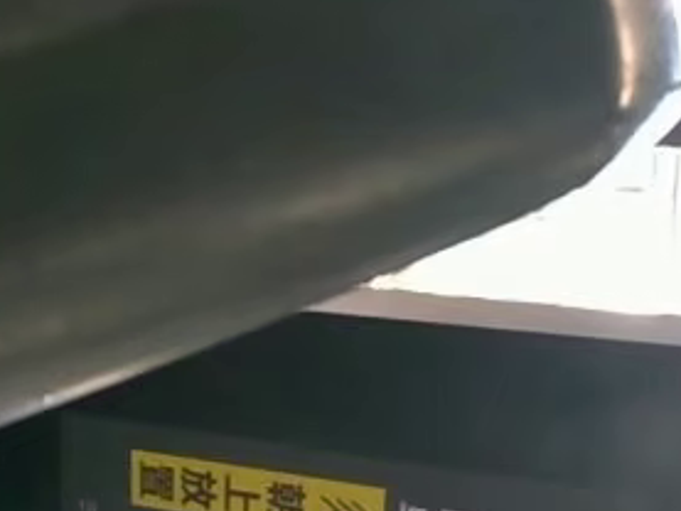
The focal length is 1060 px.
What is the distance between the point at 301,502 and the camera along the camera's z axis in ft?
1.235

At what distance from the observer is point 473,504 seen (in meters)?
0.362

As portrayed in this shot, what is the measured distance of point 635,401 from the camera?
0.342 metres

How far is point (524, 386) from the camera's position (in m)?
0.349

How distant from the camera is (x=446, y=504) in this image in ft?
1.193

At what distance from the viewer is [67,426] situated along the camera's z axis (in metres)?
0.393
